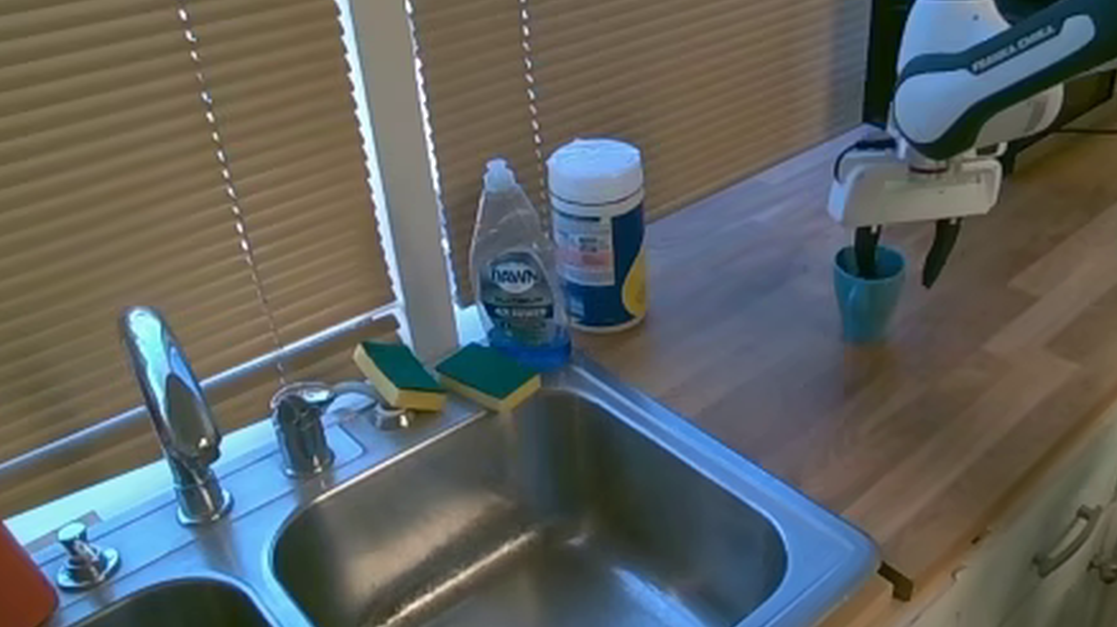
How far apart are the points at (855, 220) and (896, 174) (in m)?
0.065
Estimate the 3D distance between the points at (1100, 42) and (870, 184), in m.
0.331
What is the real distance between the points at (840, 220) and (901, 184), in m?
0.077
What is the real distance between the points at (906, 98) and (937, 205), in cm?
22.7
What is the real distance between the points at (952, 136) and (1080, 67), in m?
0.132
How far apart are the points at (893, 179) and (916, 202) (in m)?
0.044
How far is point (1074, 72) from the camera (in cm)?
83.1
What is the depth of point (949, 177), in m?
1.125
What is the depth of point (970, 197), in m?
1.144
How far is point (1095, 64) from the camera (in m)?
0.821
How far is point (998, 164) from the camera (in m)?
1.125
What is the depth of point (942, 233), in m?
1.169
